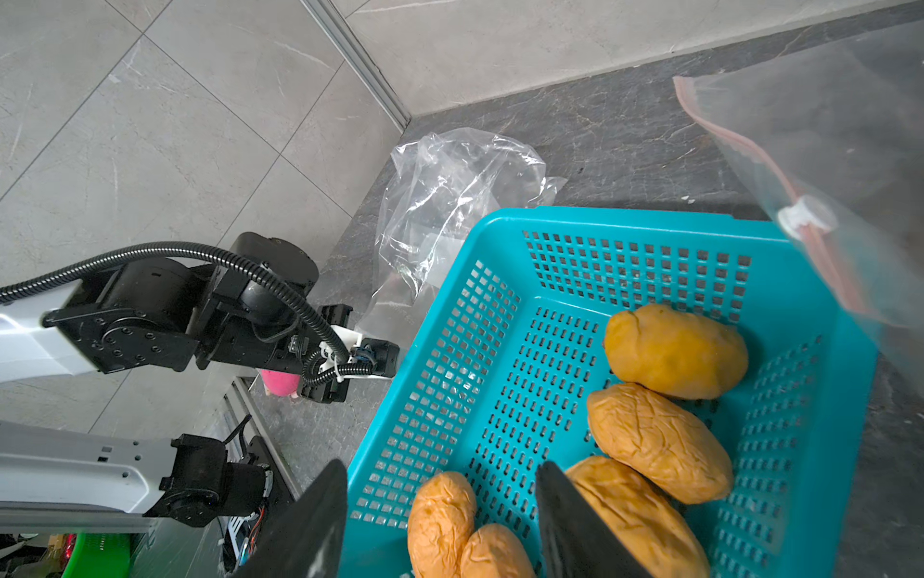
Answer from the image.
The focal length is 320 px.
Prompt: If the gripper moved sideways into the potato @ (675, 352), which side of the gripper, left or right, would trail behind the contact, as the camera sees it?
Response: Left

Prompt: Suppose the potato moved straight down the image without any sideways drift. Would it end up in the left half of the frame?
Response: No

